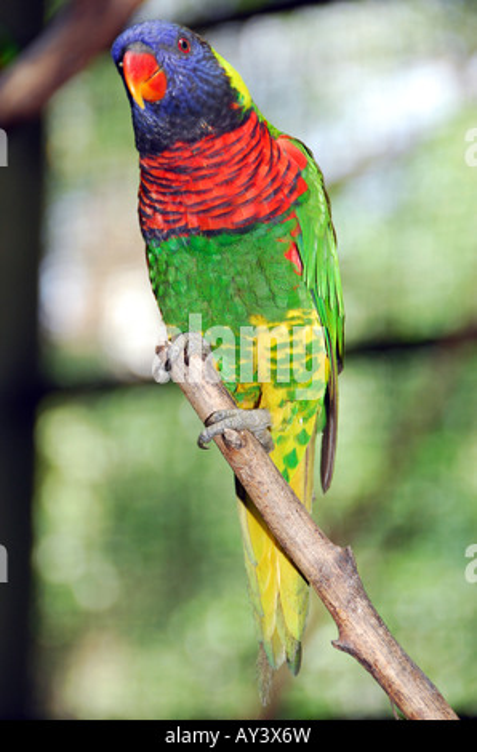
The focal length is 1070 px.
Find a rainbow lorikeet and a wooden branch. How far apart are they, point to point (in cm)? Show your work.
Rainbow lorikeet: at (242, 276), depth: about 44.6 cm
Wooden branch: at (314, 556), depth: about 38.9 cm
Offset in the image plane: about 11.0 cm
Depth offset = 44.6 - 38.9 = 5.7 cm
Total distance = sqrt(offset in the image plane^2 + depth offset^2) = sqrt(11.0^2 + 5.7^2) = 12.4 cm
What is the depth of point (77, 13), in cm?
55.8
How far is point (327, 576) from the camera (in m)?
0.386
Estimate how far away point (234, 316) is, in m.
0.453
